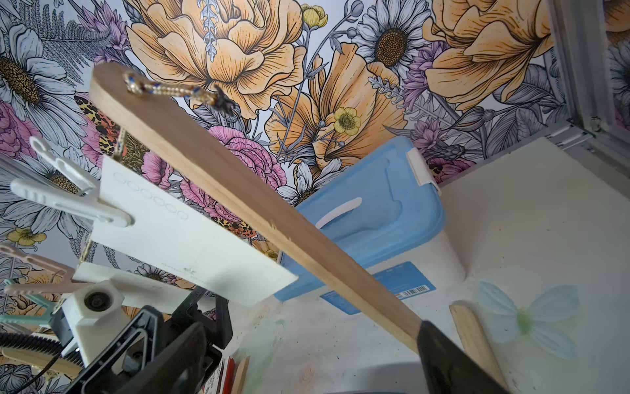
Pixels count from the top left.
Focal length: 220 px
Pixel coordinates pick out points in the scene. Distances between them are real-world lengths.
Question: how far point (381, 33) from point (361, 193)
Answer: 26.6 centimetres

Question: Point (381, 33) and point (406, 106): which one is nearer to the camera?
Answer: point (381, 33)

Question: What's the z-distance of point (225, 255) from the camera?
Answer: 19.1 centimetres

